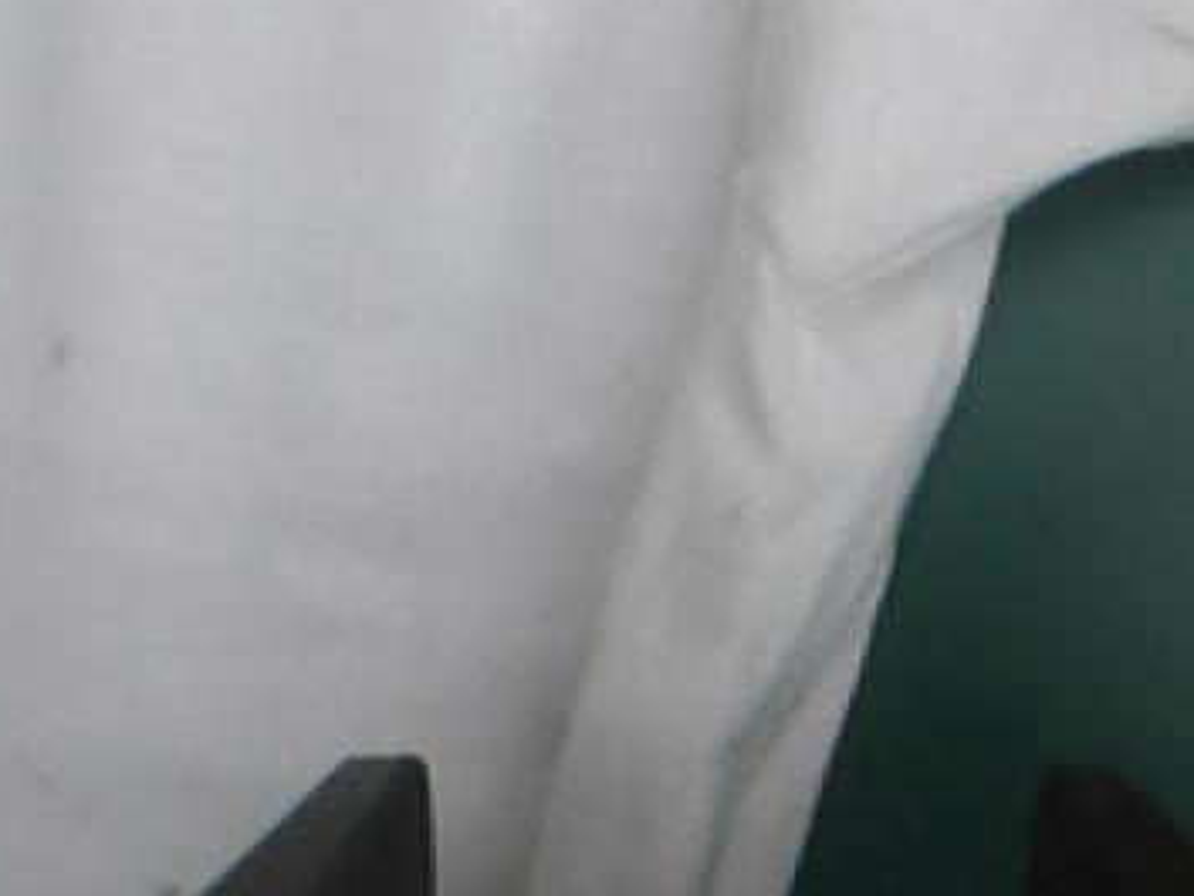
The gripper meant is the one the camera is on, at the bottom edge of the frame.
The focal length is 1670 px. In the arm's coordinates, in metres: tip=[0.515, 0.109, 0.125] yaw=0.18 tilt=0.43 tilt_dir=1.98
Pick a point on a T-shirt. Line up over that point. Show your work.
T-shirt: at (136, 214)
Where the gripper would land: (764, 797)
Error right in the image ≈ -0.069 m
Error up in the image ≈ 0.059 m
Image right, in the arm's axes = (cos(yaw), sin(yaw)) = (cos(0.18), sin(0.18)) = (0.984, 0.179)
Image up, in the arm's axes = (-sin(yaw), cos(yaw)) = (-0.179, 0.984)
Move = error right × image right + error up × image up = -0.069 × (0.984, 0.179) + 0.059 × (-0.179, 0.984) = (-0.078, 0.046) m
New position = tip + move = (0.515, 0.109) + (-0.078, 0.046) = (0.437, 0.155) m
Distance to move = √((-0.078)² + 0.046²) = 0.091 m
Lined up already (within 0.02 m)? 0.091 ≥ 0.02, so no
